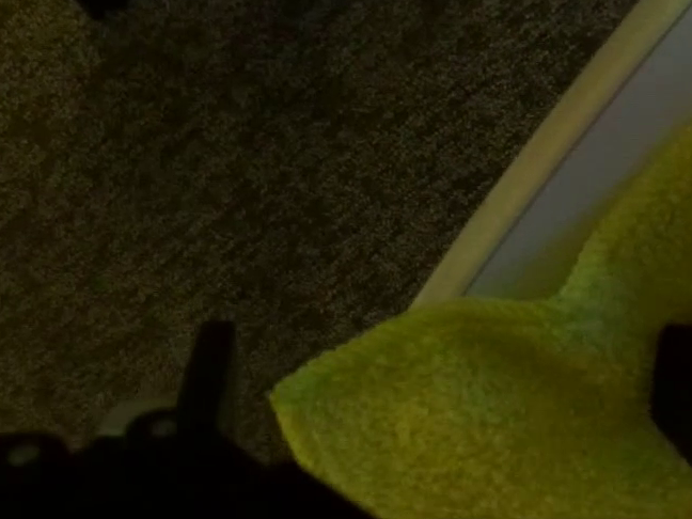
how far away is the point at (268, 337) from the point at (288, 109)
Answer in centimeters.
27.7 centimeters
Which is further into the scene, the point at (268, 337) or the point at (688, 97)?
the point at (268, 337)
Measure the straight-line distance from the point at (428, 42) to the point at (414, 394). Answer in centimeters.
74.2 centimeters
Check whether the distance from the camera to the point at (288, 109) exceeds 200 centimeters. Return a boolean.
false
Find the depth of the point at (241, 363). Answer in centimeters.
95.8 centimeters
